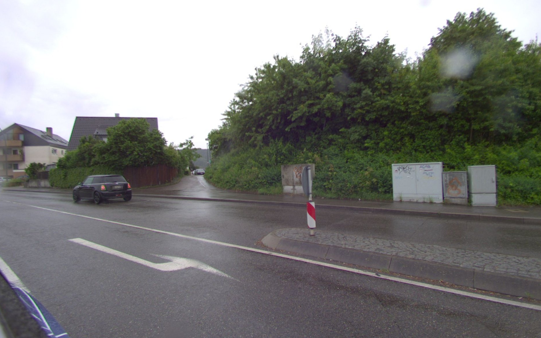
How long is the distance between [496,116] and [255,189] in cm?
1203

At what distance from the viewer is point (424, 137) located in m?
14.8

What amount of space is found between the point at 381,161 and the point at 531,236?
5979mm

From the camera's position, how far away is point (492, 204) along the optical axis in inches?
413

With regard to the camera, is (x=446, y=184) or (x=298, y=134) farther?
(x=298, y=134)

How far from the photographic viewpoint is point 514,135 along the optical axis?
13.9 meters

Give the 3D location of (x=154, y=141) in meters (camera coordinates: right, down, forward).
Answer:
(-9.20, -2.13, 22.75)

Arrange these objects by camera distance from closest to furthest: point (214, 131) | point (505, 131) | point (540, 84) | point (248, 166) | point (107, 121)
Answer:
point (505, 131), point (540, 84), point (248, 166), point (214, 131), point (107, 121)

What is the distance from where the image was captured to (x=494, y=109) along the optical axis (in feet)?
43.2

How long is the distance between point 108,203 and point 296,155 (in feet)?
33.7

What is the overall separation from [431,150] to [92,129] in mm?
39258

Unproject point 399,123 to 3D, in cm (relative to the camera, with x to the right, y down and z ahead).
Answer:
(663, -227, 1489)

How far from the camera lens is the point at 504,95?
12434 mm

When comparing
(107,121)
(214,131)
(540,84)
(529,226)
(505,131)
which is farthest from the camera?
(107,121)

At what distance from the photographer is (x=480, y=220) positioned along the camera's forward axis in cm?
841

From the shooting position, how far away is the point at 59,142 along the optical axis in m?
65.0

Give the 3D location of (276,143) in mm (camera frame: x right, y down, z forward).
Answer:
(347, -1528, 17478)

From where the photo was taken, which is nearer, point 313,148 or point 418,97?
point 418,97

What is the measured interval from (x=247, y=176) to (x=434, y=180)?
1031 centimetres

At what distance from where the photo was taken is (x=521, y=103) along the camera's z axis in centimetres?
1245

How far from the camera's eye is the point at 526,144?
1336 centimetres

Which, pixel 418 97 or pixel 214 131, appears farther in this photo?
pixel 214 131

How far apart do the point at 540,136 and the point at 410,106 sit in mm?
5172
